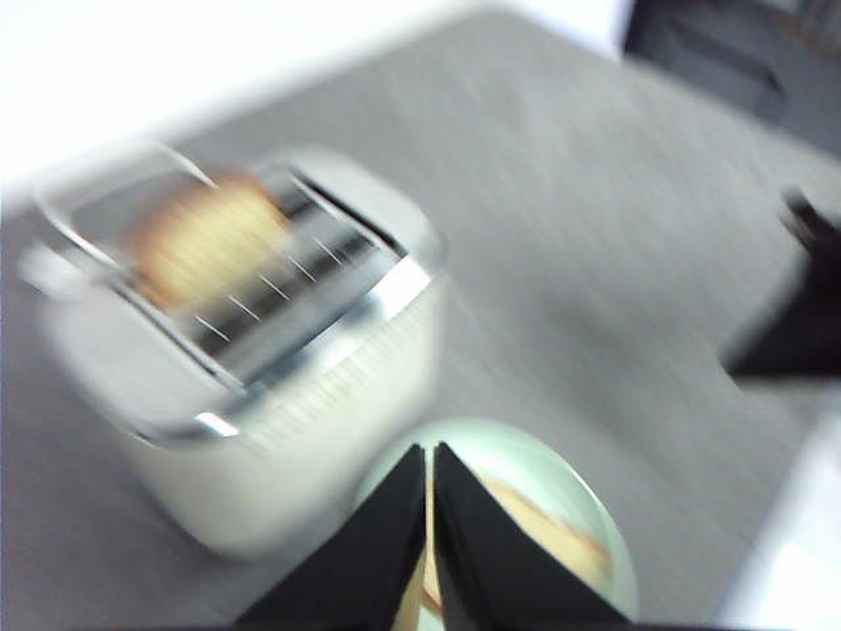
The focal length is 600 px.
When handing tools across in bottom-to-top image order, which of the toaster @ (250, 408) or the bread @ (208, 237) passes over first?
the toaster
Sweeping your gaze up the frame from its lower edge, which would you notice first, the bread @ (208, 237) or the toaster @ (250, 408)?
the toaster
